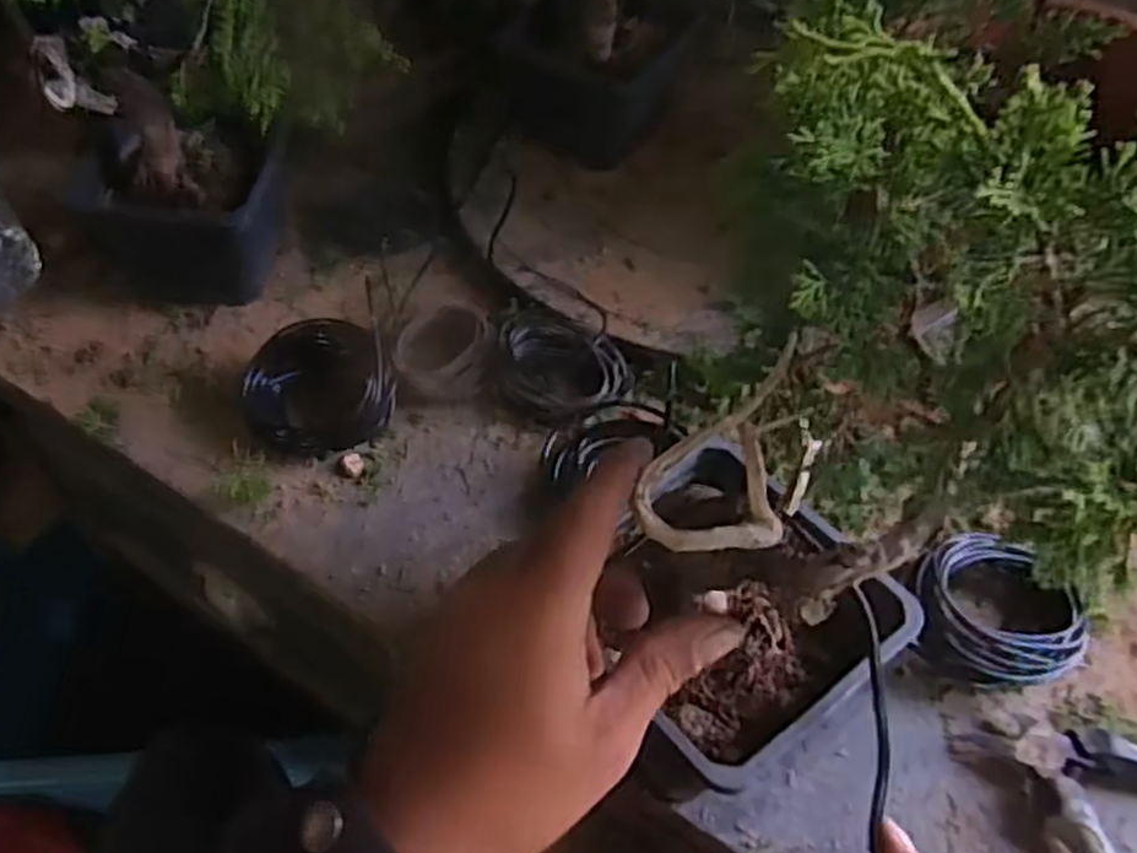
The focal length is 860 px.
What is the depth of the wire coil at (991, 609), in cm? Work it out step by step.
Edge pixels: (923, 614), (1087, 615)
True span: about 7.7 cm
Span in pixels = sqrt((1087 - 923)^2 + (615 - 614)^2) = 164 px
Depth = focal length * true span / span in pixels = 860 * 7.7 / 164 = 40.4 cm
